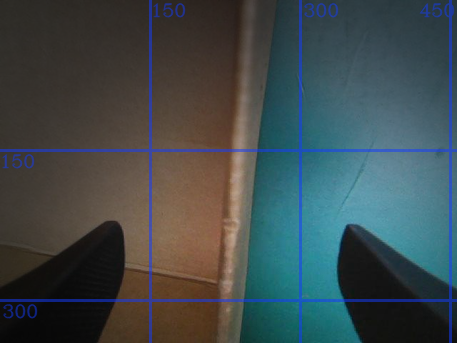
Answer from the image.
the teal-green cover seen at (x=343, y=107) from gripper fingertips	9.5 cm.
